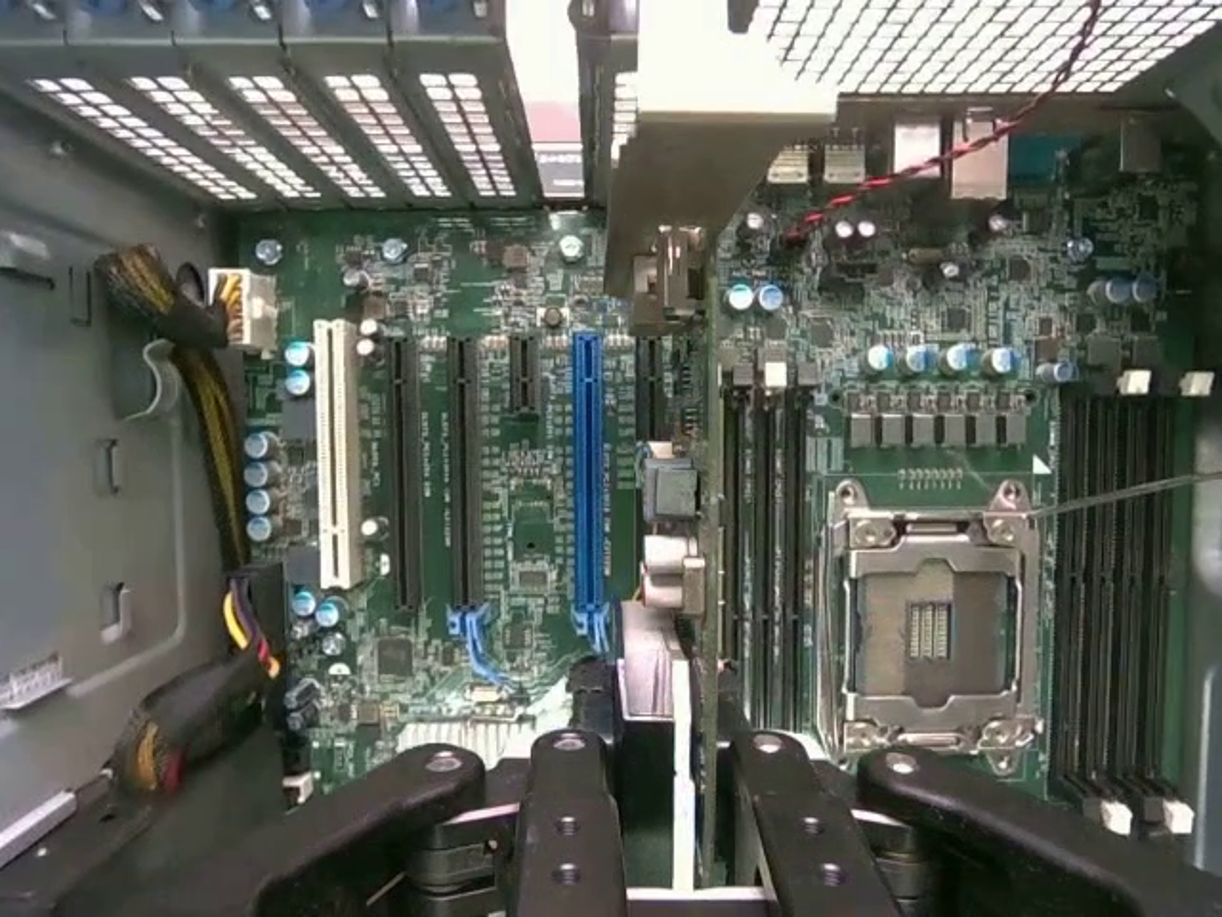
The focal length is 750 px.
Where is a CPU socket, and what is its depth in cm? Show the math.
Position in the image: (927, 650)
Opposite edges: (826, 626), (1037, 628)
Apparent span = √((1037 − 826)² + (628 − 626)²) = 211 px
Real span ≈ 7.3 cm
Depth = focal length × real span / apparent span = 750 × 7.3 / 211 = 25.9 cm
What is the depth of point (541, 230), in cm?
24.9
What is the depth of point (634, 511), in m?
0.25
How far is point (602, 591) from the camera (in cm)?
25.2
